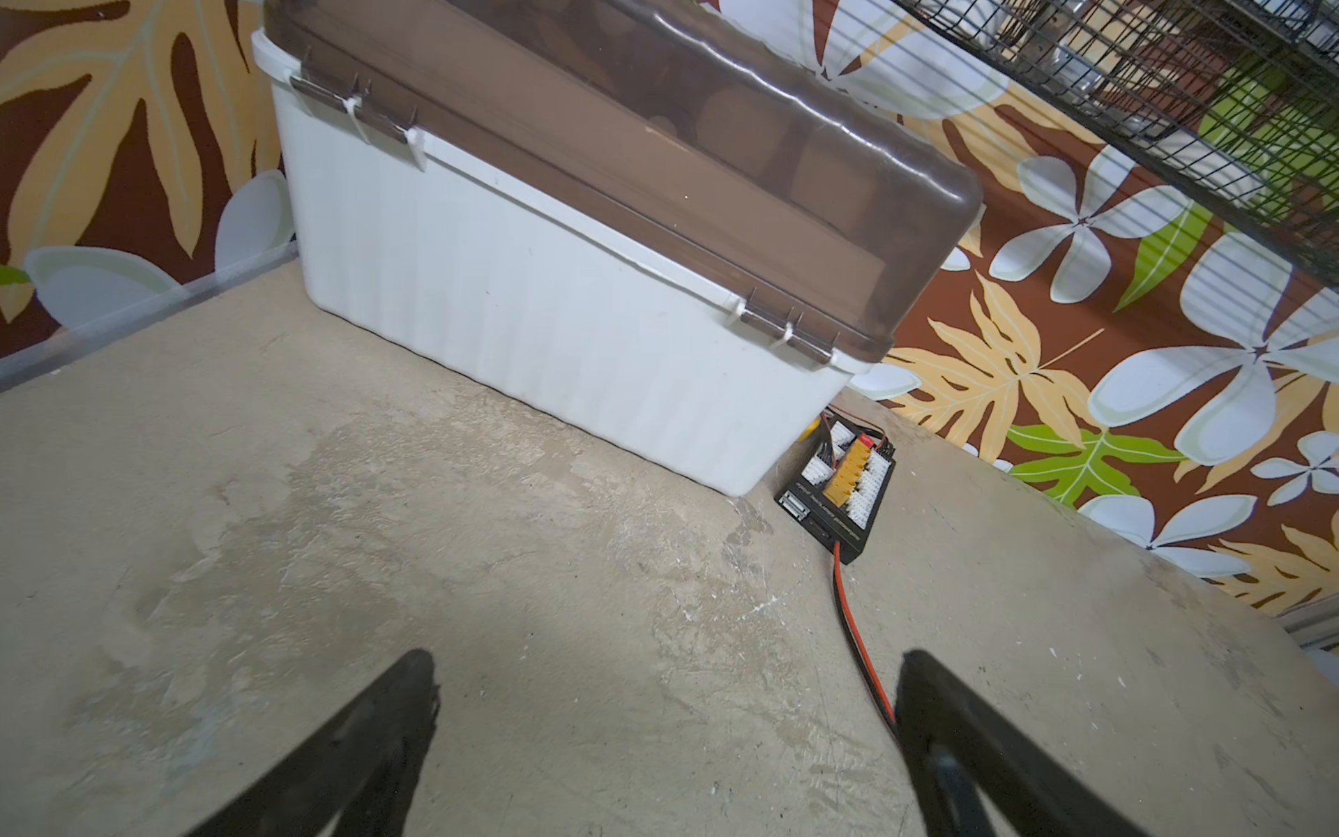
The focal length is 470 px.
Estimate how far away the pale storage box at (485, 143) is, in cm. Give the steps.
Physical size ≈ 31.6 cm
Edges: (254, 37), (892, 332)
Apparent size = √((892 - 254)² + (332 - 37)²) = 703 px
Depth = focal length × physical size / apparent size = 470 × 31.6 / 703 = 21.1 cm
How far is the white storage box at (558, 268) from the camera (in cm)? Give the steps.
Physical size ≈ 30.0 cm
Edges: (281, 139), (831, 397)
Apparent size = √((831 - 281)² + (397 - 139)²) = 608 px
Depth = focal length × physical size / apparent size = 470 × 30.0 / 608 = 23.2 cm
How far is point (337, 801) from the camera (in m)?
0.07
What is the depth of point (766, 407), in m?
0.27
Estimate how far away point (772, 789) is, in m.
0.22
